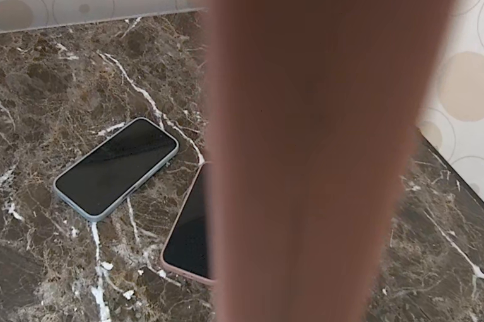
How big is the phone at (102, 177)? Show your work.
Physical span ≈ 15.1 cm
Edges: (71, 205), (160, 127)
Span in pixels = √((160 - 71)² + (205 - 127)²) = 118 px
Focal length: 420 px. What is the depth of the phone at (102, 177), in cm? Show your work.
Distance from the camera = focal length · physical span / span in pixels = 420 · 15.1 / 118 = 53.7 cm
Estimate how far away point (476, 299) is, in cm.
54.0
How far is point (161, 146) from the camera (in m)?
0.566
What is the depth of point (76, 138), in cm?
54.7
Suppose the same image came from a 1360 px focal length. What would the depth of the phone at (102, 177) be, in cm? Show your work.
Distance from the camera = focal length · physical span / span in pixels = 1360 · 15.1 / 118 = 174.0 cm
